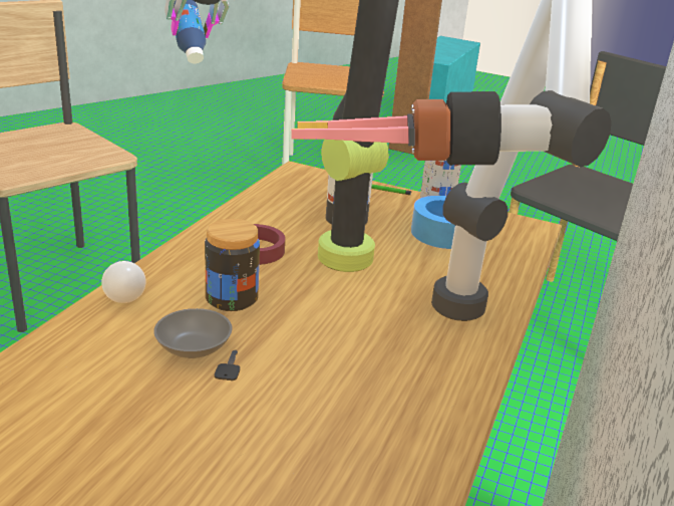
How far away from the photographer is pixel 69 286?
2430mm

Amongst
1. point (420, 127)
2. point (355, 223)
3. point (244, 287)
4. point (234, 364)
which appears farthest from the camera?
point (355, 223)

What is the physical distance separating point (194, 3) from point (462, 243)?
29.86 inches

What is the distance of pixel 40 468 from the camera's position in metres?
0.736

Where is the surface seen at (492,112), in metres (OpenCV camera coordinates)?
(0.152, -0.137, 0.704)

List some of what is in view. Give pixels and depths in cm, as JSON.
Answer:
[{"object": "key", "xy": [228, 368], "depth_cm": 89.2}, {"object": "jar", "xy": [232, 264], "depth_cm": 96.8}, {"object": "bottle", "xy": [191, 33], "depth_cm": 135.5}, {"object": "ball", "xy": [123, 282], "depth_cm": 97.6}]

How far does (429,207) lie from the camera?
4.212 feet

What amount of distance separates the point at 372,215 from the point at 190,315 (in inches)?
18.56

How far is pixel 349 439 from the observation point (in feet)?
2.627

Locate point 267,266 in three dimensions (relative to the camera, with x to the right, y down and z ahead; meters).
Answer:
(-0.107, 0.021, 1.128)

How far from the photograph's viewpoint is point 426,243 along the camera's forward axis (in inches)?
48.63

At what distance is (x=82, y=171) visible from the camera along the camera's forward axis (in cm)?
212.0

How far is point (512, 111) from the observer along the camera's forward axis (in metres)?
0.719

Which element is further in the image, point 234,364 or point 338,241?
point 338,241

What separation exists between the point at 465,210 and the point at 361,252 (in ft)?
0.701

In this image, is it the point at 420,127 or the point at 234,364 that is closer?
the point at 420,127

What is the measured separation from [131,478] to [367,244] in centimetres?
53.6

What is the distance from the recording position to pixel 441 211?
1299 mm
